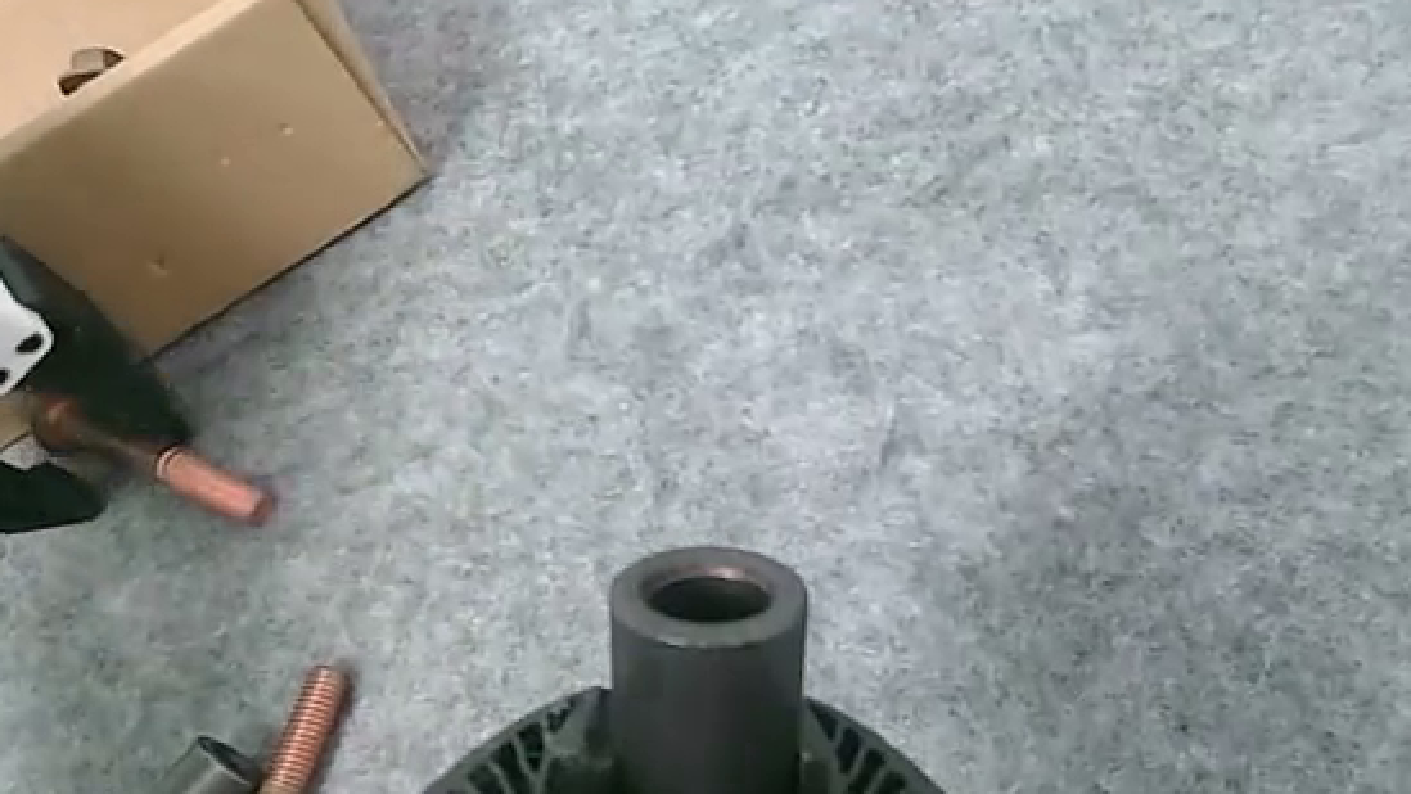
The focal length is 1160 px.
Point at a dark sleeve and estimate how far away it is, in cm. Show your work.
Location: (708, 666)
Edges: (609, 739), (796, 744)
Apparent span = √((796 - 609)² + (744 - 739)²) = 187 px
Actual span ≈ 1.9 cm
Depth = focal length × actual span / apparent span = 1160 × 1.9 / 187 = 11.8 cm
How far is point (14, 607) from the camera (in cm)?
28.8
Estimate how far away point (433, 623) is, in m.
0.262
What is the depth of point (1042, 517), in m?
0.241
